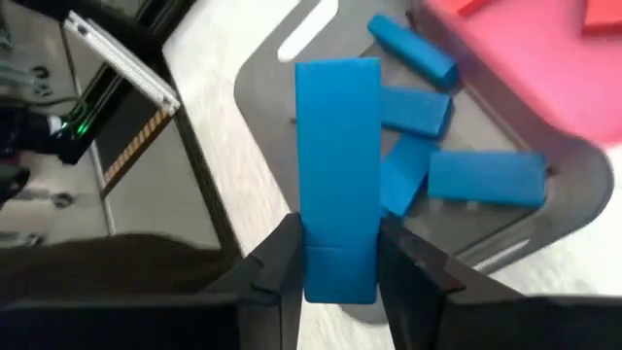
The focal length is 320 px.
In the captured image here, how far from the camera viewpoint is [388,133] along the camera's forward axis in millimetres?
242

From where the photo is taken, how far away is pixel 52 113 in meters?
0.496

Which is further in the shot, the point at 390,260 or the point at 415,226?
the point at 415,226

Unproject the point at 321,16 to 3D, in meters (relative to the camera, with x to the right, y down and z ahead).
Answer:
(0.012, -0.150, 0.298)

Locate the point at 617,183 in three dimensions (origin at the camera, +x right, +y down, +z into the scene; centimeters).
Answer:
(17.6, 0.5, 17.9)

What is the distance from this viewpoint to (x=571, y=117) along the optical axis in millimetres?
191

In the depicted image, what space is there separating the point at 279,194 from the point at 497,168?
18.6 centimetres

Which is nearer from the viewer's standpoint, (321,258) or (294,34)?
(321,258)

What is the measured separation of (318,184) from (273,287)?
0.041m

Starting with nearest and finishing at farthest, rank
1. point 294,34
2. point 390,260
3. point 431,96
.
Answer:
point 390,260 → point 431,96 → point 294,34

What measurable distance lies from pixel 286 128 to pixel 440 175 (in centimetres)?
15.8

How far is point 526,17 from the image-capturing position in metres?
0.208

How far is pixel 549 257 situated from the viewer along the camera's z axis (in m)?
0.192

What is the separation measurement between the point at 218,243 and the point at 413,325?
299 mm

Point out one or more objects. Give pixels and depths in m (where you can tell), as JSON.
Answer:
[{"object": "grey tray", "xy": [263, 88]}, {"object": "blue bar block", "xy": [337, 146], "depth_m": 0.093}]

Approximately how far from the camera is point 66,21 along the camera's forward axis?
13.62 inches

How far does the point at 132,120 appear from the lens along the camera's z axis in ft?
1.521

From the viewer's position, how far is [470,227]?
0.216 metres
